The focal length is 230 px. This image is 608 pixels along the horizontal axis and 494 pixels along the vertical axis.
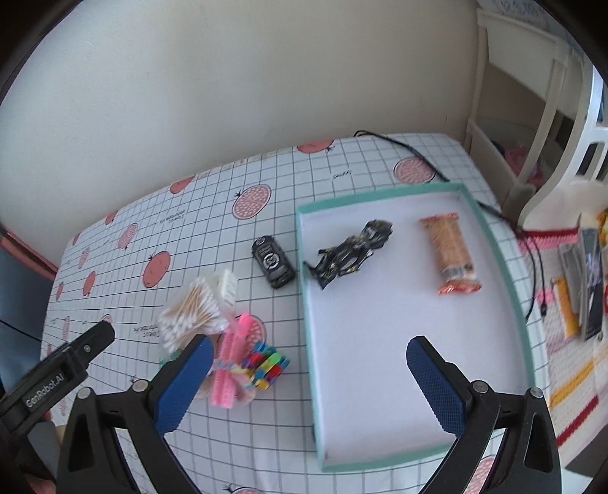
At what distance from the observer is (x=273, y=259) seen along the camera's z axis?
25.6 cm

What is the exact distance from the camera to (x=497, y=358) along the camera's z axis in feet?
0.563

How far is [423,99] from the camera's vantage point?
32.1 cm

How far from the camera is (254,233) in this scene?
0.305 m

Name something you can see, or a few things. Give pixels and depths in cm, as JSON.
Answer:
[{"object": "teal tray", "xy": [490, 236], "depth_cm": 21.4}]

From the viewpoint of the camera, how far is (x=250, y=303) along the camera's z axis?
0.853ft

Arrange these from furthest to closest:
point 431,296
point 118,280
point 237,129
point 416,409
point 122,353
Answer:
point 237,129 → point 118,280 → point 122,353 → point 431,296 → point 416,409

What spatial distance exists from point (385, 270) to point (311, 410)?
6.45 inches

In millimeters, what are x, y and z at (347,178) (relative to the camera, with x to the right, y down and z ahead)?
(57, -127, 317)

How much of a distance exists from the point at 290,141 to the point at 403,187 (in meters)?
0.281

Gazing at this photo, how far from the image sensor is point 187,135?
40.0 cm

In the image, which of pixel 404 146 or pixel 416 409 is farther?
pixel 404 146

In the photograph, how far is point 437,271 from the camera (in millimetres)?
228

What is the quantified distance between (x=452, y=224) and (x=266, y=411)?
28.8 cm

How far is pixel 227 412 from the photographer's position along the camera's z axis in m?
0.207

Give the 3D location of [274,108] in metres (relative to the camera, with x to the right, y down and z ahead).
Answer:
(-0.064, -0.303, 0.371)

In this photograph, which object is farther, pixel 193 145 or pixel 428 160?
pixel 193 145

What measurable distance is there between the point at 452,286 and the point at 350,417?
6.51 inches
